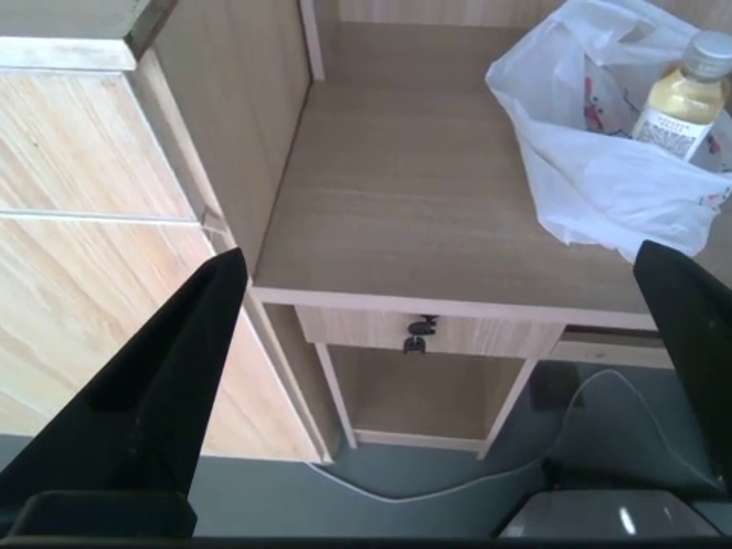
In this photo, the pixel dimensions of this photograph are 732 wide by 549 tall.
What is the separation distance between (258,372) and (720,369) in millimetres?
591

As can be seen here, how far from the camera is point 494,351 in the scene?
0.592 m

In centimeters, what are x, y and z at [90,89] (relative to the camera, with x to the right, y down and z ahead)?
(-15.9, -10.7, 30.3)

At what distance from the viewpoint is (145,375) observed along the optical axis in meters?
0.092

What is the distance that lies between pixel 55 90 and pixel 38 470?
30.2cm

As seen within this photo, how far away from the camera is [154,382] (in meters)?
0.089

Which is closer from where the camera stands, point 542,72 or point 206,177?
point 206,177

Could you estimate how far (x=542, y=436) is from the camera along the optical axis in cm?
108.5

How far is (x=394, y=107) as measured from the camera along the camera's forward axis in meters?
0.643

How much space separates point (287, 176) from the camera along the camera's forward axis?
0.580 metres

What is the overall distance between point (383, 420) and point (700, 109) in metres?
0.775

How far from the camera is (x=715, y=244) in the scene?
505 mm

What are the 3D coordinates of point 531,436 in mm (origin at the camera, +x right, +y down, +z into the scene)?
(360, 355, 1087)

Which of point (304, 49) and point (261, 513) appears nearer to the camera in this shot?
point (304, 49)

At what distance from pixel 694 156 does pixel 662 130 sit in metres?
0.134

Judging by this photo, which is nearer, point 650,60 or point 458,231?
point 458,231

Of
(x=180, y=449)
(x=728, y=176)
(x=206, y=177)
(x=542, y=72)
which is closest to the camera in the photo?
(x=180, y=449)

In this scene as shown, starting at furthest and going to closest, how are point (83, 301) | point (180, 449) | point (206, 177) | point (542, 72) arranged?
point (542, 72)
point (83, 301)
point (206, 177)
point (180, 449)

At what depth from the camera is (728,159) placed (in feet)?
1.605

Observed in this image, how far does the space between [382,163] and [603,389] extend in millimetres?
854

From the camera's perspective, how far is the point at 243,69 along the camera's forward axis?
1.464 ft

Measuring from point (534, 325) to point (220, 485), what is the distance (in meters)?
0.830

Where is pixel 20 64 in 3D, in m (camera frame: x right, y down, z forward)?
(-0.192, -0.117, 0.294)
